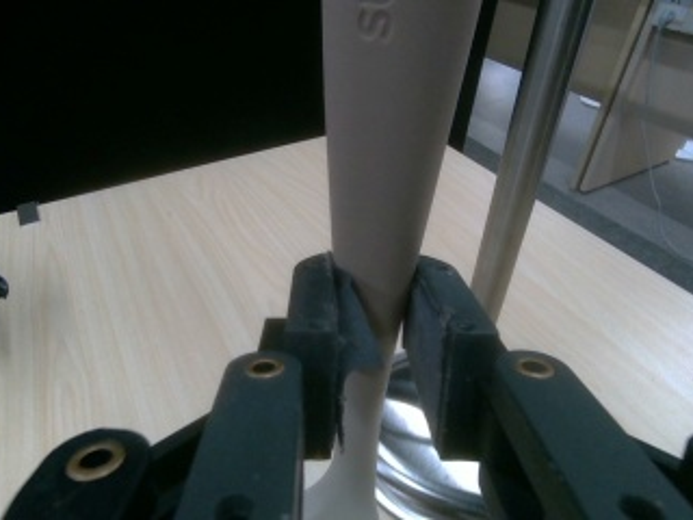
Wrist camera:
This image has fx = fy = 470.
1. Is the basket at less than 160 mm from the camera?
The camera can't see the basket from here.
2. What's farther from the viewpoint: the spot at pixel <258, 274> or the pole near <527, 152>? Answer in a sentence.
Of the spot at pixel <258, 274> and the pole near <527, 152>, the one with the larger depth is the spot at pixel <258, 274>.
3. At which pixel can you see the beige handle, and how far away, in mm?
<386, 139>, 73 mm
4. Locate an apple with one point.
I'd need a view that shows the apple, and this one doesn't.
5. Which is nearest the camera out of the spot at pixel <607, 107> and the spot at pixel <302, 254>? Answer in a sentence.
Checking the spot at pixel <607, 107> against the spot at pixel <302, 254>, the one with less depth is the spot at pixel <302, 254>.
